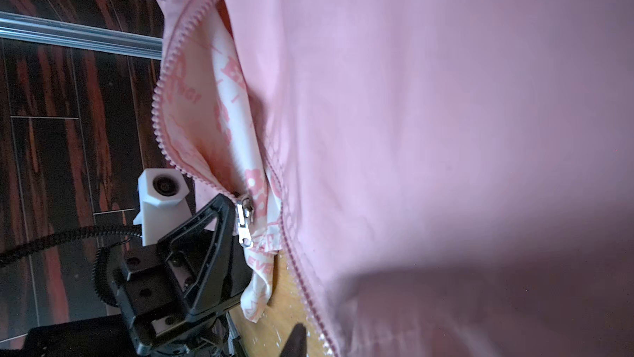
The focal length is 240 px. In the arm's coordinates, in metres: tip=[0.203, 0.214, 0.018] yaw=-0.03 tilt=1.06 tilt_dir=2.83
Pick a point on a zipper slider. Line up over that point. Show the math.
Zipper slider: at (245, 209)
Spot straight below the gripper: (327, 335)
Offset right in the image: about -0.070 m
Offset up in the image: about 0.036 m
Image right, in the arm's axes = (cos(yaw), sin(yaw)) = (cos(-0.03), sin(-0.03)) = (1.000, -0.030)
Image up, in the arm's axes = (-sin(yaw), cos(yaw)) = (0.030, 1.000)
Move = offset right * image right + offset up * image up = -0.070 * (1.000, -0.030) + 0.036 * (0.030, 1.000) = (-0.069, 0.038) m
Target = tip + move = (0.203, 0.214) + (-0.069, 0.038) = (0.134, 0.252) m
Distance to move = sqrt((-0.069)^2 + 0.038^2) = 0.079 m
Lined up before moving (within 0.02 m)? 0.079 >= 0.02, so no
